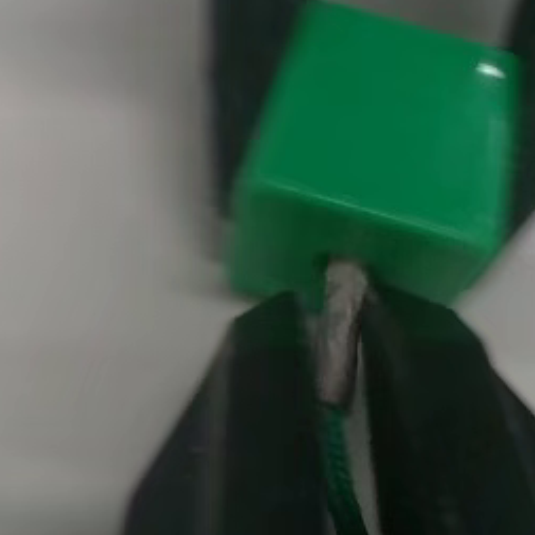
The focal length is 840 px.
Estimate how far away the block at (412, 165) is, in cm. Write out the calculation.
True span ≈ 3.1 cm
Edges: (253, 143), (510, 179)
Span in pixels = √((510 − 253)² + (179 − 143)²) = 260 px
Depth = focal length × true span / span in pixels = 840 × 3.1 / 260 = 10.0 cm
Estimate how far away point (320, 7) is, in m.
0.110
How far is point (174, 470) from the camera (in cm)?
6.9
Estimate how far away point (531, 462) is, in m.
0.068
